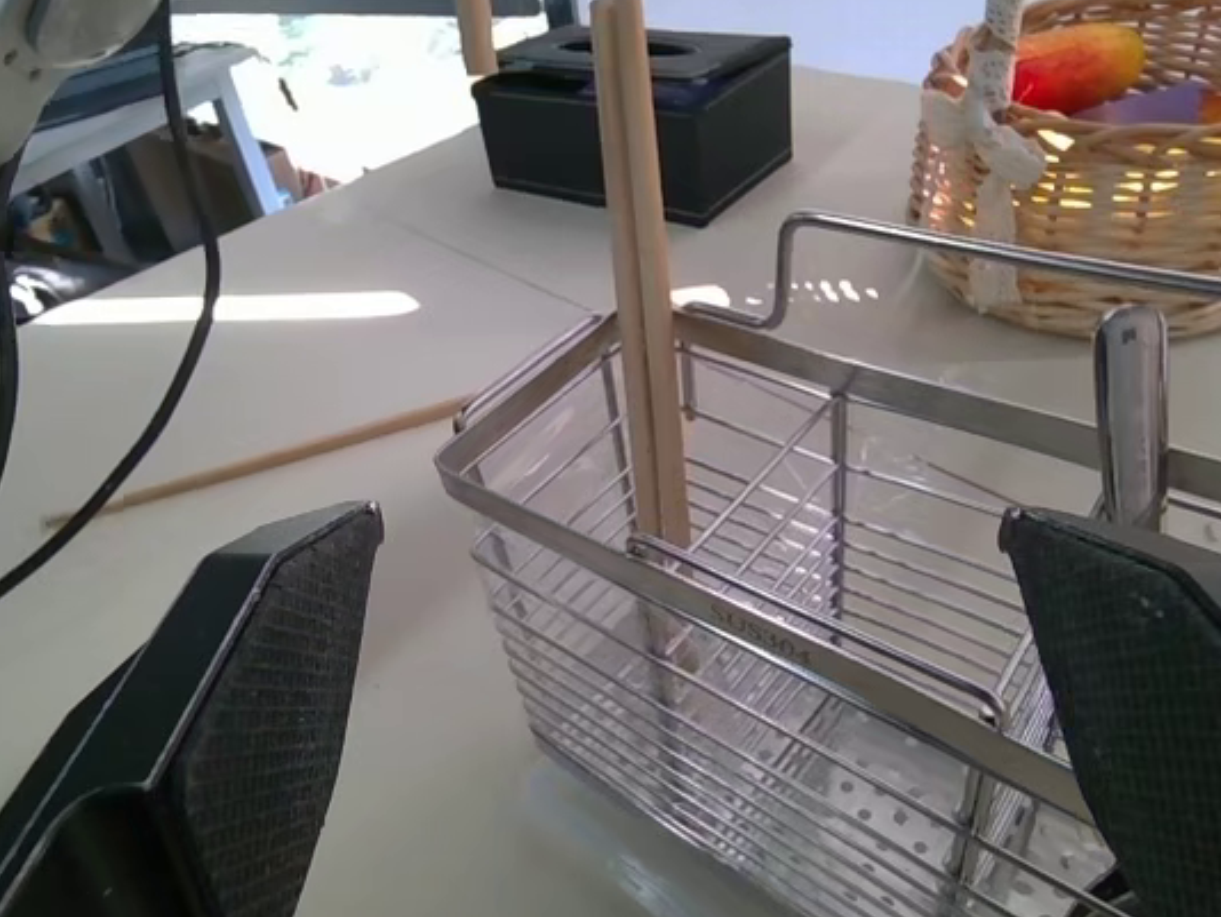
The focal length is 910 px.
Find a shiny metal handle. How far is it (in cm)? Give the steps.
Pixel: (1128, 412)
Edge pixels: (1096, 418), (1167, 418)
Span in pixels = 1167 - 1096 = 71 px
Actual span ≈ 1.4 cm
Depth = focal length × actual span / span in pixels = 910 × 1.4 / 71 = 17.9 cm
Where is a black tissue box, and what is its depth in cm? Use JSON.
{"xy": [730, 124], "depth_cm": 59.6}
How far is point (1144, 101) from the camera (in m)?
0.476
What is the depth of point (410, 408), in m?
0.490
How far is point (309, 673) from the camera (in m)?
0.080
